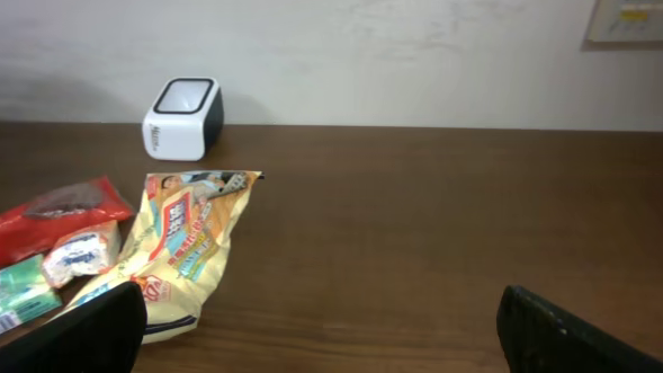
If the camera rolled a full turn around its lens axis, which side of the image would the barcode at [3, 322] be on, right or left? left
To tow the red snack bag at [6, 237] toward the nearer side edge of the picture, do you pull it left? yes
